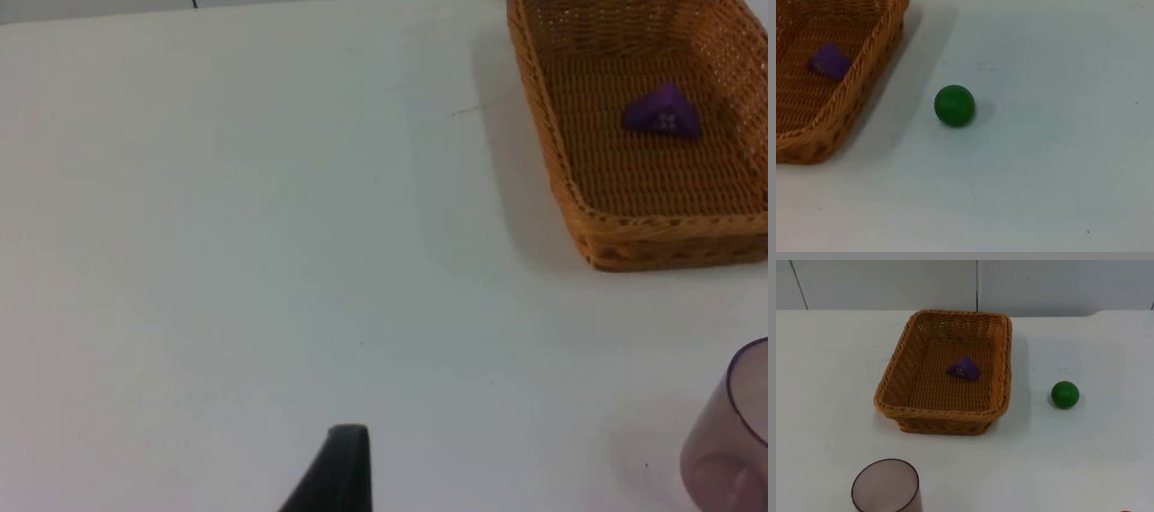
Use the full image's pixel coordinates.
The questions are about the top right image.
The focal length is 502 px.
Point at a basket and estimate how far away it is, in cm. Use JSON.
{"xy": [881, 41], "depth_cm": 57.6}
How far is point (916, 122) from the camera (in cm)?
56.1
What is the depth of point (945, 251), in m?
0.451
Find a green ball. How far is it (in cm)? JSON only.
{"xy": [955, 105], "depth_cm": 52.4}
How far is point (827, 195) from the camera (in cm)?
50.8
